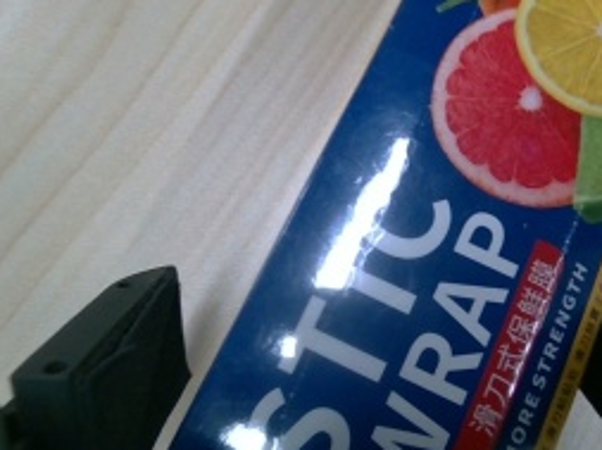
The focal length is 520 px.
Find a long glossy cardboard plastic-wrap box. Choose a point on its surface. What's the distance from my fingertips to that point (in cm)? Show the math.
Where the fingertips would meet: at (372, 296), depth ≈ 11.4 cm
Long glossy cardboard plastic-wrap box: at (374, 420), depth ≈ 7.1 cm
Ahead = object depth - fingertip depth = 7.1 - 11.4 = -4.3 cm
Right of the fingertips ≈ -0.3 cm
Down from the fingertips ≈ 1.4 cm
Total distance = √(ahead² + right² + down²) = √((-4.3)² + (-0.3)² + 1.4²) = 4.5 cm
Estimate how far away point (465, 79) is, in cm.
8.2
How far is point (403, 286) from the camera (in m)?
0.075
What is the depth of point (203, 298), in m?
0.123
